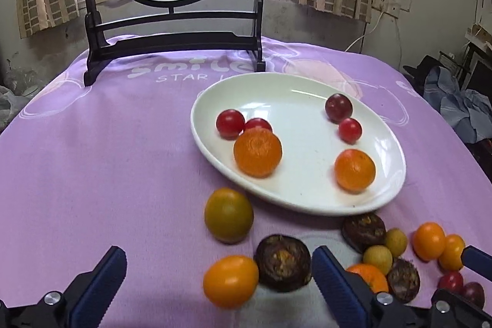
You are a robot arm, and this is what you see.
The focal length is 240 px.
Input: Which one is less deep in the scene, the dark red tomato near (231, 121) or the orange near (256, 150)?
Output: The orange is closer to the camera.
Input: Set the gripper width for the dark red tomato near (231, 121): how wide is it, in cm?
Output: 3.0 cm wide.
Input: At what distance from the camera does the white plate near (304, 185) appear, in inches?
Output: The white plate near (304, 185) sits about 8.5 in away.
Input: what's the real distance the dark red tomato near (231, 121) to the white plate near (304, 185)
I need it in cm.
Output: They're about 9.9 cm apart.
